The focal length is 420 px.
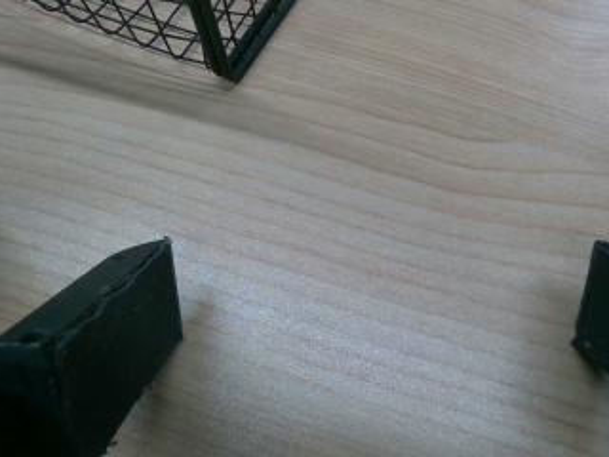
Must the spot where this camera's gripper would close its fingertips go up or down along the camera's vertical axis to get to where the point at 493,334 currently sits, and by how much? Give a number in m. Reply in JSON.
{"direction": "down", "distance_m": 0.018}

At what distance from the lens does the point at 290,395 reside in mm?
91

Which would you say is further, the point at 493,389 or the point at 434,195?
the point at 434,195

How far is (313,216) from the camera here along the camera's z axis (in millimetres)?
110

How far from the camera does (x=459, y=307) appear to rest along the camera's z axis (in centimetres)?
9.5

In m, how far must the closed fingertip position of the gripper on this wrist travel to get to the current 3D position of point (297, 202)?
0.03

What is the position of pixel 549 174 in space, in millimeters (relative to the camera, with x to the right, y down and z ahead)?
(68, -15, 109)

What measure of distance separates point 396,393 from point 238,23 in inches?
5.04

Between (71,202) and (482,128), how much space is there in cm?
11.8

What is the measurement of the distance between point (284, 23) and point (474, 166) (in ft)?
0.27

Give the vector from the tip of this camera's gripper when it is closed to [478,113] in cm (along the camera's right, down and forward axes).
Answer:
(3.4, -4.1, 1.0)

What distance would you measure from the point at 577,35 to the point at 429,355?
12.2cm

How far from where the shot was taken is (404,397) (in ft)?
0.29

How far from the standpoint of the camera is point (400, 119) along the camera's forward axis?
12.2 centimetres

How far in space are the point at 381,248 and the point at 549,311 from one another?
0.139ft

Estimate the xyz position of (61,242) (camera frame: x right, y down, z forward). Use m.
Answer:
(-0.063, 0.004, 0.114)

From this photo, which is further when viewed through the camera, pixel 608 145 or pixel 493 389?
pixel 608 145

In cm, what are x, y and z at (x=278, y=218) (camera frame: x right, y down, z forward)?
(-0.6, -0.3, 11.1)

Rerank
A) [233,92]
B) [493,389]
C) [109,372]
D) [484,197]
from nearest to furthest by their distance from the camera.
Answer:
[109,372]
[493,389]
[484,197]
[233,92]

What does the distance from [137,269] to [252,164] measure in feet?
0.18

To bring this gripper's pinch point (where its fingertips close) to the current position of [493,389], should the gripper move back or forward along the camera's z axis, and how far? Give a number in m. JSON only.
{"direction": "back", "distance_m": 0.024}

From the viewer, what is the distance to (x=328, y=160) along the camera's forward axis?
118 mm

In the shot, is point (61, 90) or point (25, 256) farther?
point (61, 90)

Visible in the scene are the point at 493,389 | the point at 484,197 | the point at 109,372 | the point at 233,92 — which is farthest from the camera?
the point at 233,92

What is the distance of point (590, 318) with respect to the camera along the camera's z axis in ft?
0.24

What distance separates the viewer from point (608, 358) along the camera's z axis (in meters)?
0.07

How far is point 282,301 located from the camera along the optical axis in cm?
10.1
